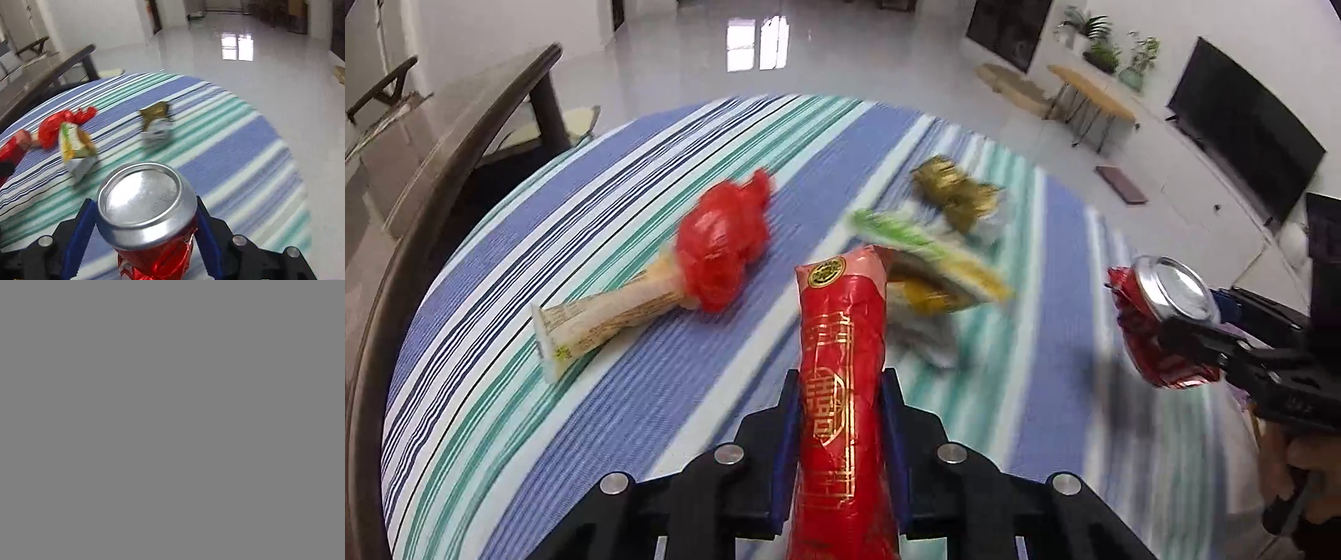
Let me know the depth of the crushed red can near 150,222. (in meters) Roughly is fine. Just the number.
Answer: 0.08
whats closer to the camera the surface at 104,122 or the glossy floor near 235,48
Answer: surface at 104,122
Please tell me the depth of the surface at 17,255 as seen from the camera. (in meters) Roughly is fine. Just the number.
Answer: 0.05
From where this photo was taken, how far away is the surface at 185,171? (in meters) Roughly is fine. Just the number.
Answer: 0.23
Need the farther of the surface at 231,63 and the surface at 103,95 from the camera.
Answer: surface at 231,63
Depth to the surface at 14,60, please. (in meters) Roughly is fine. Just the number.
Answer: 1.46
I want to know how far the crushed red can near 150,222 is from the glossy floor near 235,48. (in meters) Roughly is fine. Just the number.
Answer: 2.34
How much distance lies between the surface at 14,60 and the surface at 17,255, point to point? (in meters) Roughly is fine. Just the number.
Answer: 2.34
